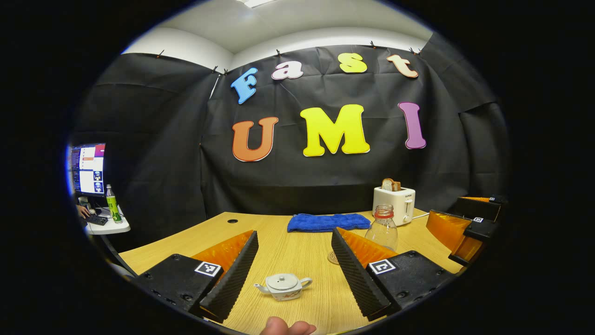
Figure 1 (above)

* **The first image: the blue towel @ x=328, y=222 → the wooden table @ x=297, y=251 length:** 23 centimeters.
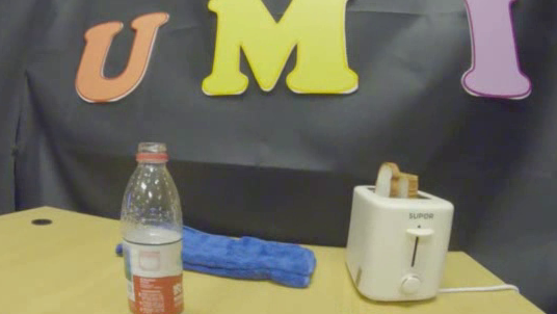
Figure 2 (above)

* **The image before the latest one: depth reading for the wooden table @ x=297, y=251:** 40 centimeters.
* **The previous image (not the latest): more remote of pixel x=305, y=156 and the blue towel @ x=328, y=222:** Pixel x=305, y=156.
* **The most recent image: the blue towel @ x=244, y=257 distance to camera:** 57 centimeters.
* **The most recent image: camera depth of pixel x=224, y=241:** 65 centimeters.
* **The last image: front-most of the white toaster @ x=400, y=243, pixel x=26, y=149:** The white toaster @ x=400, y=243.
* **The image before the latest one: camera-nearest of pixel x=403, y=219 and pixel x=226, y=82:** Pixel x=403, y=219.
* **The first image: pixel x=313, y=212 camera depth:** 74 centimeters.
